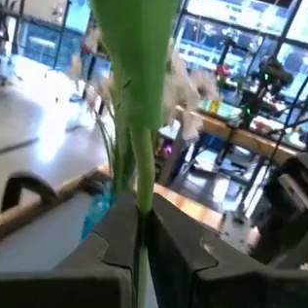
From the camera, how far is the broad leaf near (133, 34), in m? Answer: 0.07 m
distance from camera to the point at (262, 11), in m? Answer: 4.36 m
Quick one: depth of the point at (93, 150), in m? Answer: 2.97 m
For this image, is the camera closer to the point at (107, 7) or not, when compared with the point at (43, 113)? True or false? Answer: true
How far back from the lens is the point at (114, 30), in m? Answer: 0.07 m
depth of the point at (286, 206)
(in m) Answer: 0.29 m
